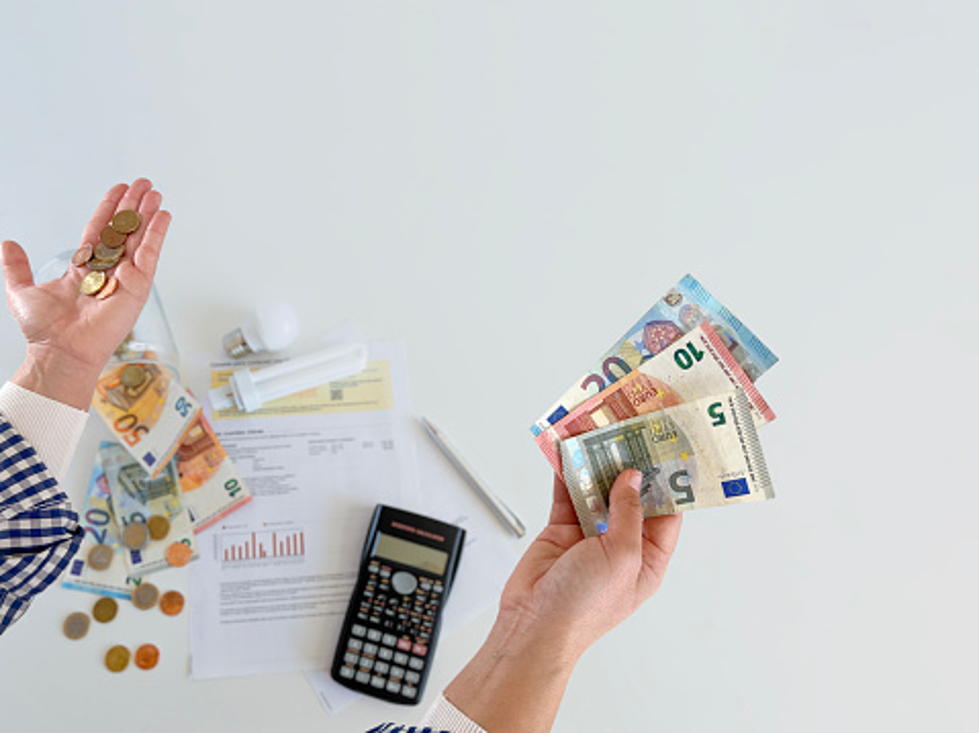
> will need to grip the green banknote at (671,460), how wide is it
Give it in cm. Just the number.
6.7
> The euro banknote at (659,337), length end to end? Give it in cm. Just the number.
15.8
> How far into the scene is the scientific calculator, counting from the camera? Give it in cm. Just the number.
92.9
